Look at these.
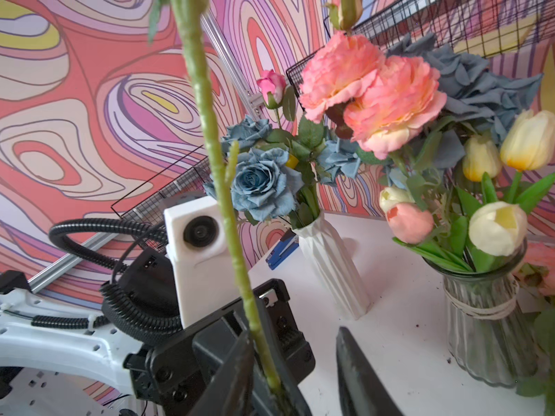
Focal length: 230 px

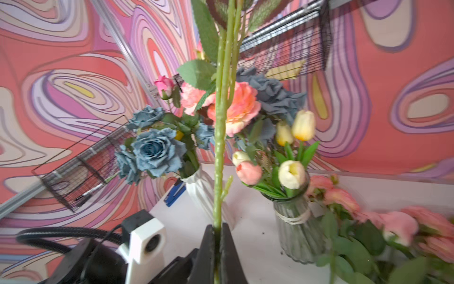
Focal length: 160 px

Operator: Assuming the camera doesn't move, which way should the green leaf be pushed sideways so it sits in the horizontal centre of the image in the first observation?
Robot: Left
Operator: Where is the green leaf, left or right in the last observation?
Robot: Right
